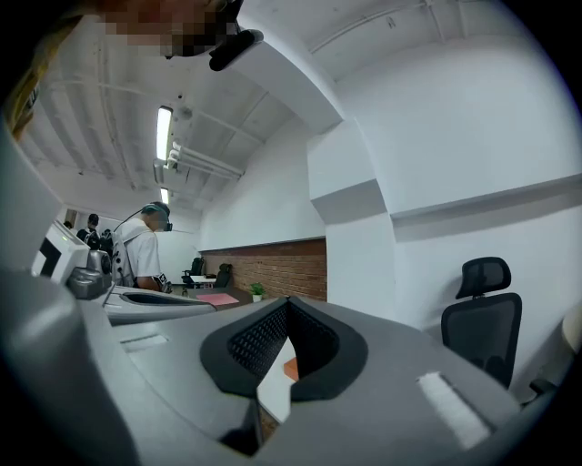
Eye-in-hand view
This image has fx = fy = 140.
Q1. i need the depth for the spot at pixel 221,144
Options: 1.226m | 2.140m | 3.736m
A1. 2.140m

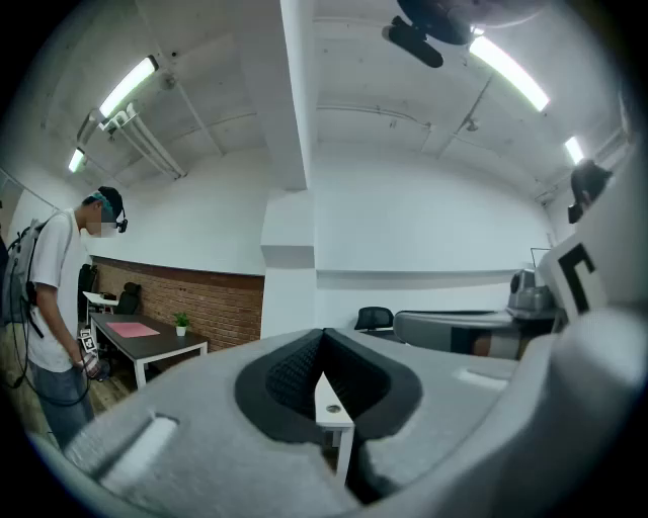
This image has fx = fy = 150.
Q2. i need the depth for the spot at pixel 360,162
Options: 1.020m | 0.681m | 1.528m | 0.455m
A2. 1.528m

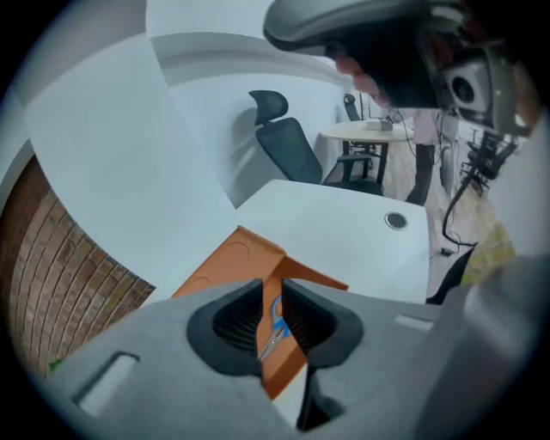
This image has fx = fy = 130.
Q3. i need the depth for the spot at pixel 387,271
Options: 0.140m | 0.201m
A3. 0.201m

